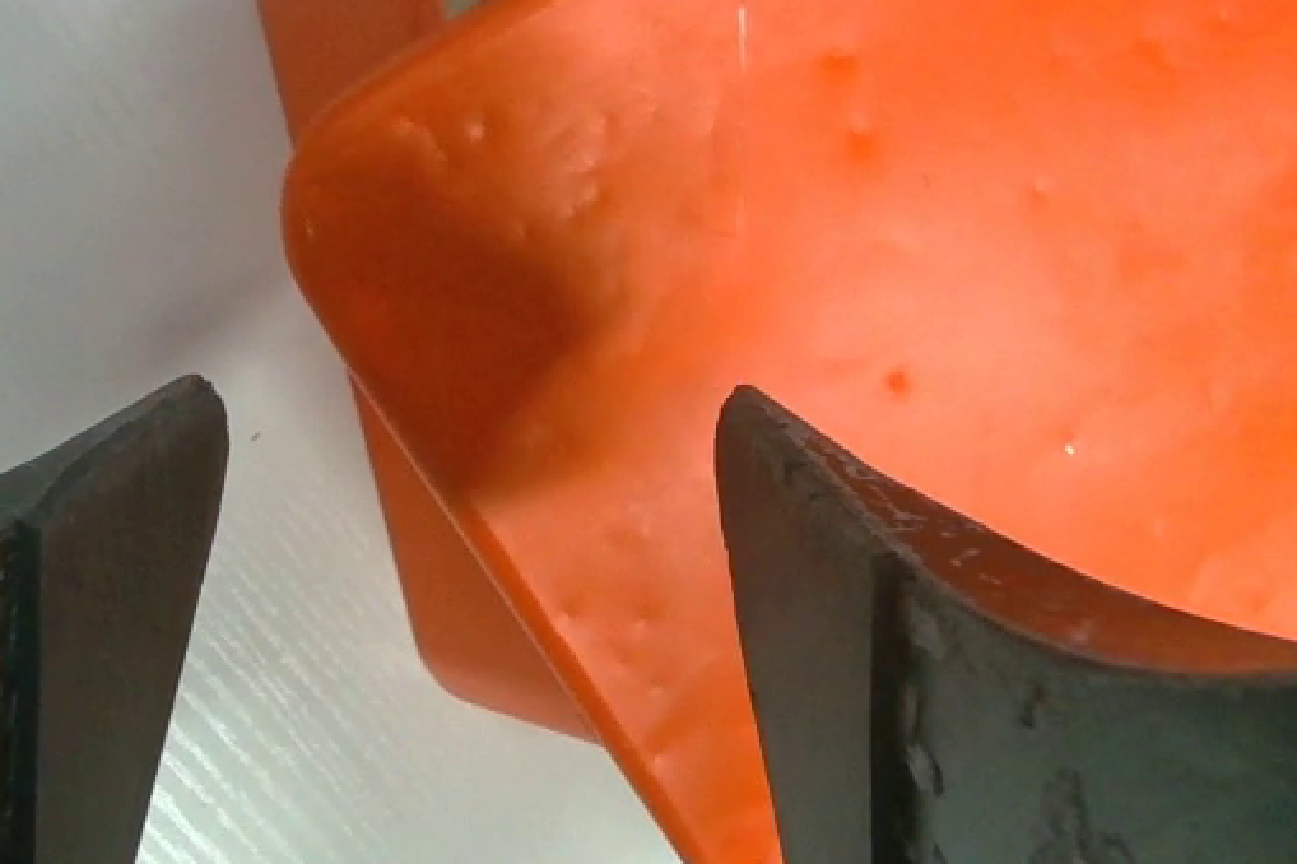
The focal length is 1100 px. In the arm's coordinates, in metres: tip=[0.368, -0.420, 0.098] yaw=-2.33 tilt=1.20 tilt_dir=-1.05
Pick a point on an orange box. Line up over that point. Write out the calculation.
Orange box: at (967, 136)
Spot straight below the gripper: (454, 401)
Offset right in the picture ~ 0.060 m
Offset up in the picture ~ 0.039 m
Picture right, in the arm's axes = (cos(yaw), sin(yaw)) = (cos(-2.33), sin(-2.33)) = (-0.688, -0.725)
Picture up, in the arm's axes = (-sin(yaw), cos(yaw)) = (0.725, -0.688)
Move = offset right * picture right + offset up * picture up = 0.060 * (-0.688, -0.725) + 0.039 * (0.725, -0.688) = (-0.013, -0.070) m
Goal = tip + move = (0.368, -0.420) + (-0.013, -0.070) = (0.355, -0.490) m
Length of the move = sqrt((-0.013)**2 + (-0.070)**2) = 0.071 m
Lined up before moving (within 0.02 m)? 0.071 >= 0.02, so no
